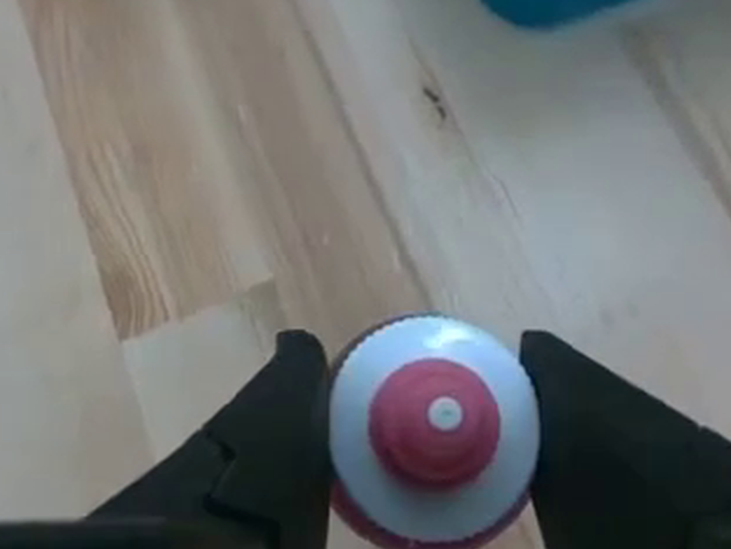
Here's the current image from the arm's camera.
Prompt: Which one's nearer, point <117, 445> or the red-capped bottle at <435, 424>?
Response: The red-capped bottle at <435, 424>.

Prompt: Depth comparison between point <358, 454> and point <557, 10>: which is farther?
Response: It's point <557, 10>.

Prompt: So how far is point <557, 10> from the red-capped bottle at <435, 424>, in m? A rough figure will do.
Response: Roughly 0.15 meters in a straight line.

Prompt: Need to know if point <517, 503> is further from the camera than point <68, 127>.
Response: no

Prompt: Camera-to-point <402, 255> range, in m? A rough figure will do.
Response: That's 0.20 meters.

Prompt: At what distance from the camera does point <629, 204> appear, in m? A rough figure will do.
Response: 0.19 meters, roughly.

